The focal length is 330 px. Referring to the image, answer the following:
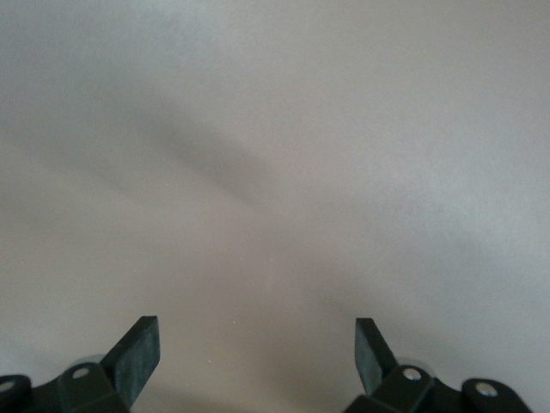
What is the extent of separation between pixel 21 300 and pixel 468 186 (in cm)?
45.2

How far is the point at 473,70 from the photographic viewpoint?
263 millimetres

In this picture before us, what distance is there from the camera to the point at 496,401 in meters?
0.09

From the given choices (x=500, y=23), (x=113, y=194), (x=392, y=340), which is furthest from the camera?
(x=392, y=340)

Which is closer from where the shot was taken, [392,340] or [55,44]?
[55,44]

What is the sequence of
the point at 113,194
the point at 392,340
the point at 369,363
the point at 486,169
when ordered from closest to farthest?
1. the point at 369,363
2. the point at 486,169
3. the point at 113,194
4. the point at 392,340

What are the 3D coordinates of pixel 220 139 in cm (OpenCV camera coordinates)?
(-4.9, -6.1, 28.8)

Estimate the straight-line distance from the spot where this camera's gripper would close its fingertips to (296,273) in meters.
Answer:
0.16

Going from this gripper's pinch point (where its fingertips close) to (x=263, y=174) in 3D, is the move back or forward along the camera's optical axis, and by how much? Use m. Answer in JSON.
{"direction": "forward", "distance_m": 0.130}

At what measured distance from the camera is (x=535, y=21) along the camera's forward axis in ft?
0.83

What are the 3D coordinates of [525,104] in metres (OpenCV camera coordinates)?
(0.201, -0.086, 0.268)

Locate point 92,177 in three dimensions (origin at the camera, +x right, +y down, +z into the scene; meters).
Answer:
(-0.169, -0.030, 0.303)

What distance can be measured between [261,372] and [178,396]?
0.333 feet

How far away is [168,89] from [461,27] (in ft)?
0.78

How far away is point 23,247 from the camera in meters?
0.33

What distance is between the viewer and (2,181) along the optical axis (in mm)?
307

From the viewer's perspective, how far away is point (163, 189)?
303mm

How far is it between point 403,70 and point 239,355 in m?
0.31

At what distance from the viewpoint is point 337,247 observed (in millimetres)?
311

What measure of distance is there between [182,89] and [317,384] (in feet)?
1.06

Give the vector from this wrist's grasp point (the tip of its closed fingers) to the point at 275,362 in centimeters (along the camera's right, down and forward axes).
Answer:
(0.8, 9.9, 18.7)

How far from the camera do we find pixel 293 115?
27.9 cm

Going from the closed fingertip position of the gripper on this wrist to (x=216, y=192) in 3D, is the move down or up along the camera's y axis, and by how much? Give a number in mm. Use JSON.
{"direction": "up", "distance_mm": 78}

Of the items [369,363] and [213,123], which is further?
[213,123]

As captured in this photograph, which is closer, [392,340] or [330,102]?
[330,102]

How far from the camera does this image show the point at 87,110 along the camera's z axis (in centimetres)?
28.6

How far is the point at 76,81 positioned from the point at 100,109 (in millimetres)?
29
